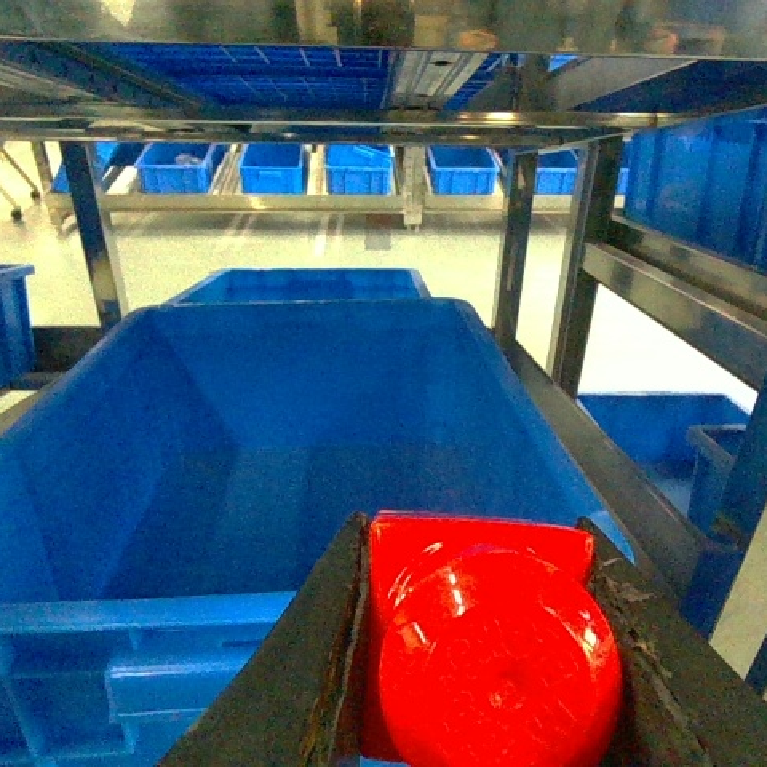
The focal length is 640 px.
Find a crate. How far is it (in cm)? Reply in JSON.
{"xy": [282, 464], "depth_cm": 67.0}
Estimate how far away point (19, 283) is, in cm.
105.6
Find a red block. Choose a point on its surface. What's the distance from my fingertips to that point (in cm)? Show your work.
Where the fingertips would meet: at (457, 543), depth ≈ 10.1 cm
Red block: at (486, 641), depth ≈ 6.8 cm
Forward = object depth − fingertip depth = 6.8 − 10.1 = -3.3 cm
Right of the fingertips ≈ 0.0 cm
Down from the fingertips ≈ 0.3 cm
Total distance = √(forward² + right² + down²) = √((-3.3)² + 0.0² + 0.3²) = 3.3 cm
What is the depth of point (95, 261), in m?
1.012
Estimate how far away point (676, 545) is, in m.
0.528
